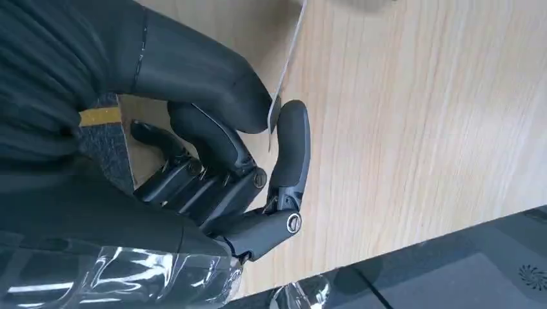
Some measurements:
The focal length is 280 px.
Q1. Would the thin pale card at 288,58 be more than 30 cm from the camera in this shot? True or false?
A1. False

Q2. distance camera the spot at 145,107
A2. 14.2 cm

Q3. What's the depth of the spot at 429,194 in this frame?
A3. 23.4 cm

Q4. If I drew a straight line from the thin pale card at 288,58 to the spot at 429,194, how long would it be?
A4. 17.3 cm

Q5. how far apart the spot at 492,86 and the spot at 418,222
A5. 12.5 cm

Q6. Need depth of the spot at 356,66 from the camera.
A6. 16.9 cm

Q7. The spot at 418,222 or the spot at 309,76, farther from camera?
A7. The spot at 418,222

